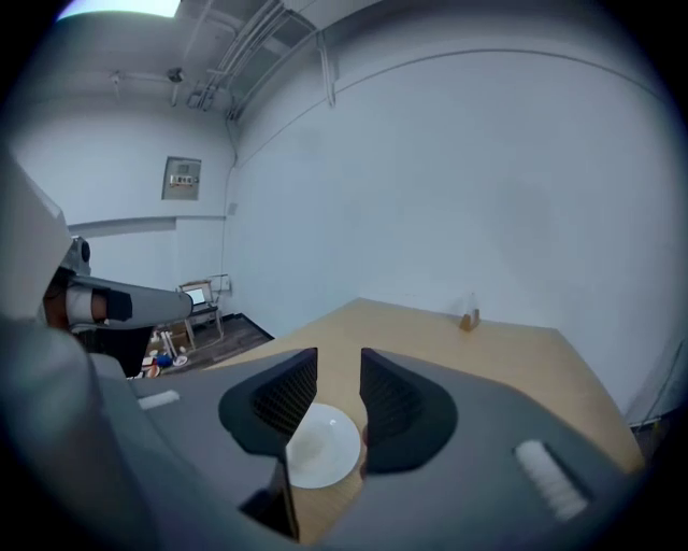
Nearer to camera: the surface at <390, 144>, or the surface at <242, 307>? Going with the surface at <390, 144>.
